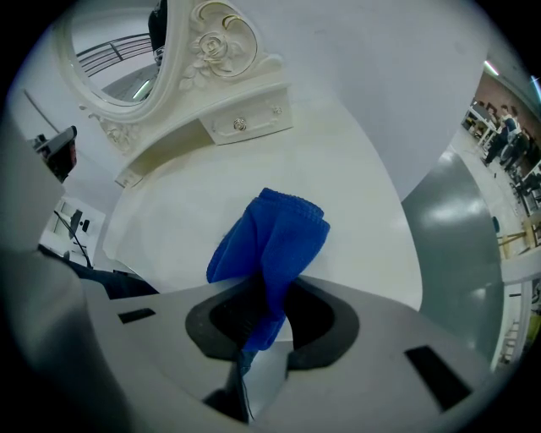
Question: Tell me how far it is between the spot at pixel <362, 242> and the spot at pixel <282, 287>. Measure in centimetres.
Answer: about 8.8 centimetres

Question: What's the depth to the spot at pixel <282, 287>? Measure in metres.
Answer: about 0.090 metres

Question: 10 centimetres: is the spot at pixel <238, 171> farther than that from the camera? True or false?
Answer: true

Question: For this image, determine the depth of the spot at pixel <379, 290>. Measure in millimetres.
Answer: about 87 millimetres

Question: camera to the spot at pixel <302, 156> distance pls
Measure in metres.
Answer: about 0.174 metres

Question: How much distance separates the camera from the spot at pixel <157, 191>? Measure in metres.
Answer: about 0.267 metres

